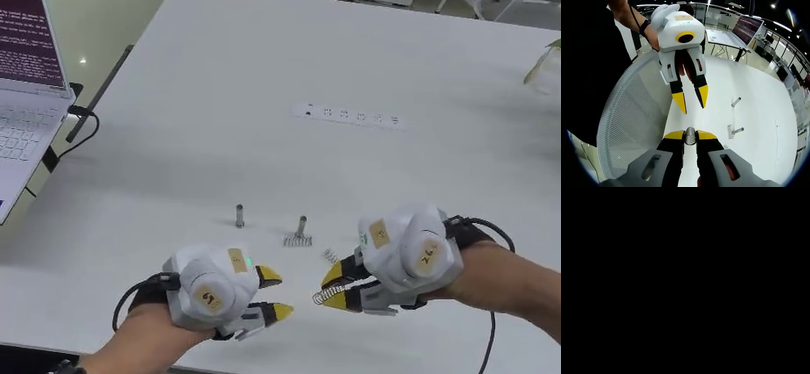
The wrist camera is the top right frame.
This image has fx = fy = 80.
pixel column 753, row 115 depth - 28 centimetres.
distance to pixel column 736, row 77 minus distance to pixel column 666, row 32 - 32 centimetres.
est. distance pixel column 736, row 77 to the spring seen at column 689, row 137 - 43 centimetres.
